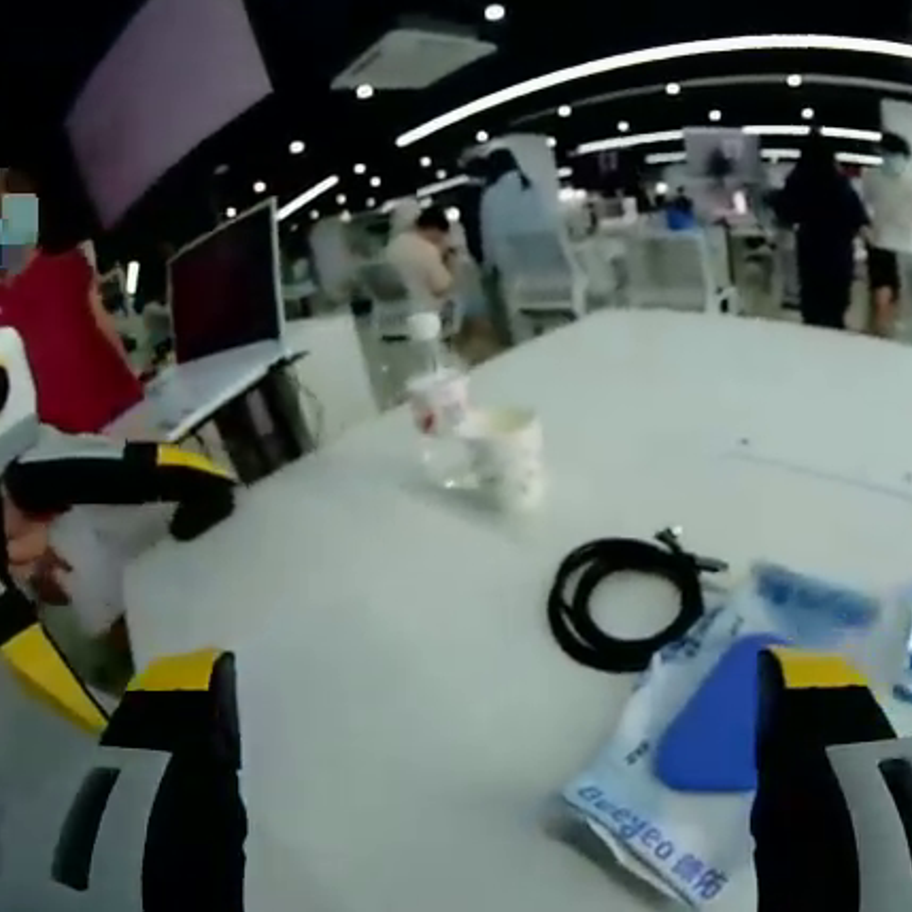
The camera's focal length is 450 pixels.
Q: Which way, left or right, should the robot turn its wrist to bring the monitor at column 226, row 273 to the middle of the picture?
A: Left
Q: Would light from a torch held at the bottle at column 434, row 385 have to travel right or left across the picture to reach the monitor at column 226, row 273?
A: Left
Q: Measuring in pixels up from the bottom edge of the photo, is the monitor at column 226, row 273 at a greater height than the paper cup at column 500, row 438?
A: Yes
